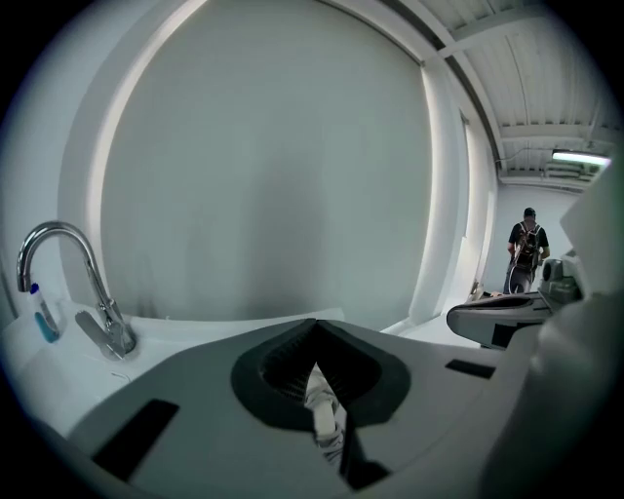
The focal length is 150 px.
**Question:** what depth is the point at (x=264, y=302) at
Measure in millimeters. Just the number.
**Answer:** 447

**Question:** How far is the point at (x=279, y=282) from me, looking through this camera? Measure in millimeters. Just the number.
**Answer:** 452

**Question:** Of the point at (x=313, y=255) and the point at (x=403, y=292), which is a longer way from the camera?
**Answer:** point at (x=403, y=292)

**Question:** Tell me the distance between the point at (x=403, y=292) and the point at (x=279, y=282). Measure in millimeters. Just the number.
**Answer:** 739

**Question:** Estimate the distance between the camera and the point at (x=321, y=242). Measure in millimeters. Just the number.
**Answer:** 482

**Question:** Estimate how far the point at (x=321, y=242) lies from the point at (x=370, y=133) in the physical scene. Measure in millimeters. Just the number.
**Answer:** 475

